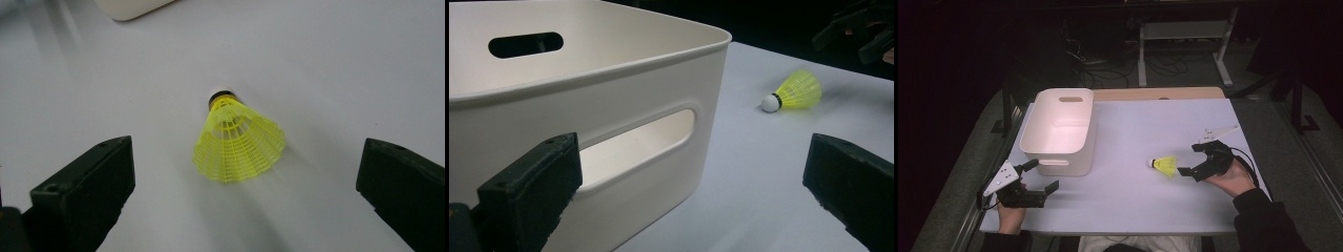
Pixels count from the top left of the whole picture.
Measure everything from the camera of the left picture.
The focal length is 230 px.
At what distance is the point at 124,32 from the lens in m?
0.300

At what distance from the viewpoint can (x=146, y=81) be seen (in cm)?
24.7

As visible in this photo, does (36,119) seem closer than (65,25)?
Yes

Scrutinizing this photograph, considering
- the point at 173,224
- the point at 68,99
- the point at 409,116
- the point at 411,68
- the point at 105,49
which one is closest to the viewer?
the point at 173,224

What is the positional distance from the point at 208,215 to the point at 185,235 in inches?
0.80

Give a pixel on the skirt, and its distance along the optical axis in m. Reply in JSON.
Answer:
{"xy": [238, 144], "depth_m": 0.192}

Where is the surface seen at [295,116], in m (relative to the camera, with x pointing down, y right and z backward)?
(-0.008, 0.065, -0.201)

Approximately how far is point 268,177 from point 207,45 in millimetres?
170

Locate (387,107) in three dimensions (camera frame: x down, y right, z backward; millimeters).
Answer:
(-16, 143, -196)

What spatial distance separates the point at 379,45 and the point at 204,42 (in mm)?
190

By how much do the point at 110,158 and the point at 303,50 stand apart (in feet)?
0.756

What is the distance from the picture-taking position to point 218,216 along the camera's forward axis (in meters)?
0.165

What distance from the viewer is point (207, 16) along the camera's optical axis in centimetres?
29.8

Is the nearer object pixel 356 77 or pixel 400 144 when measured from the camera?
pixel 400 144

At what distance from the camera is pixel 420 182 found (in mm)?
65

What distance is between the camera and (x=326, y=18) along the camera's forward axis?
271 mm

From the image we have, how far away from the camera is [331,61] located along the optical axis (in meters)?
0.233

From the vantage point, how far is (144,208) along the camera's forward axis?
0.175 meters
